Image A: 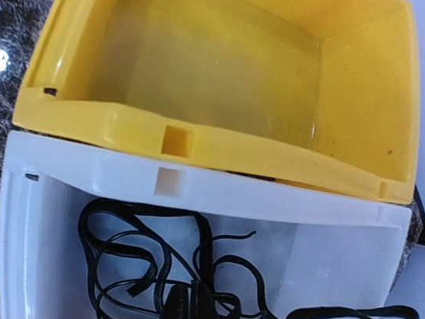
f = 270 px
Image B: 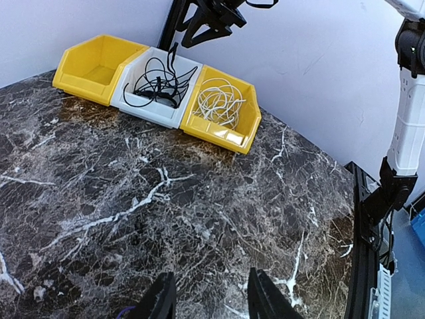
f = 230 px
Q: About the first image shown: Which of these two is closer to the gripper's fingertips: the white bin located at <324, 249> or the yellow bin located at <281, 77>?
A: the white bin
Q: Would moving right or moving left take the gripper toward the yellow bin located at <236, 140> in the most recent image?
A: right
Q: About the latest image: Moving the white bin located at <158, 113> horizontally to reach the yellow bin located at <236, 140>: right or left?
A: right
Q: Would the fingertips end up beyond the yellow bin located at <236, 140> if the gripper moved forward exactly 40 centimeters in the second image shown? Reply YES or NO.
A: YES
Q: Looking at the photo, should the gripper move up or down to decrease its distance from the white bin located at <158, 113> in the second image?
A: up
